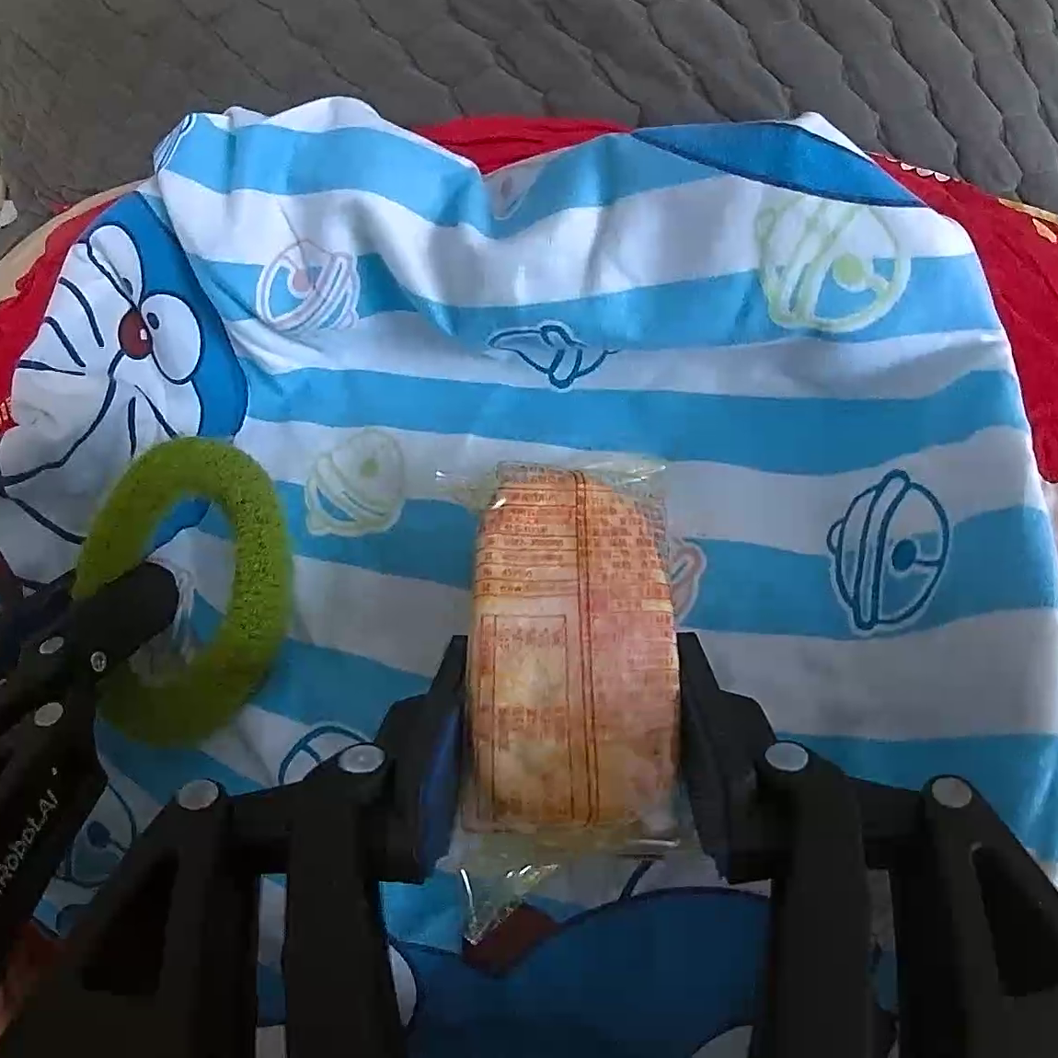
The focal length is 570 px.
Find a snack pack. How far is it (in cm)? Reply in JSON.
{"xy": [572, 645], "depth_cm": 9.7}
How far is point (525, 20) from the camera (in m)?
0.265
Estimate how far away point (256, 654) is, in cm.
12.0
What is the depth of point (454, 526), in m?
0.145
